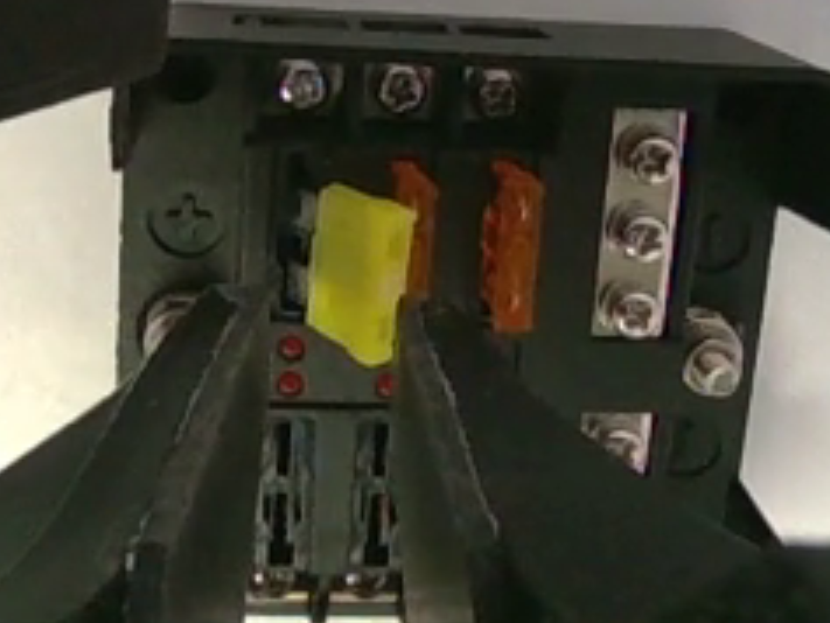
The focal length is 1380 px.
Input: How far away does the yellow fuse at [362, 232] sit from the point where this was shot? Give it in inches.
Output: 6.1 inches
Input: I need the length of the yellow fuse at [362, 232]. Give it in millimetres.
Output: 19 millimetres
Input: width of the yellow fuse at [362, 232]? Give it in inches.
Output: 0.5 inches
